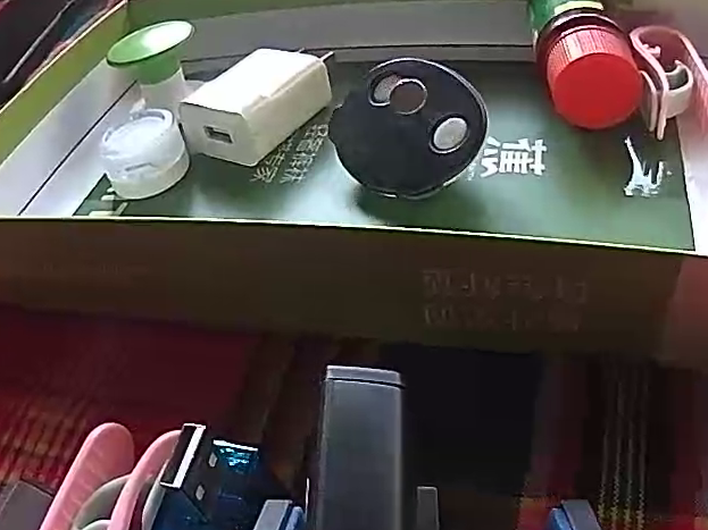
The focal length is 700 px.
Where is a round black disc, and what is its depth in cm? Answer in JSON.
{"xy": [410, 128], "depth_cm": 18.5}
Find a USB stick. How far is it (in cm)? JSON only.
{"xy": [186, 526], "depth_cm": 11.4}
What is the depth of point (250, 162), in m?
0.209
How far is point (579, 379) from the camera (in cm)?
15.0
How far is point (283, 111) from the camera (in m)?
0.207
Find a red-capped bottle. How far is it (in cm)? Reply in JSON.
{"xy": [583, 65], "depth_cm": 18.6}
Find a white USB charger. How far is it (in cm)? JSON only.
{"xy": [257, 106], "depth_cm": 19.9}
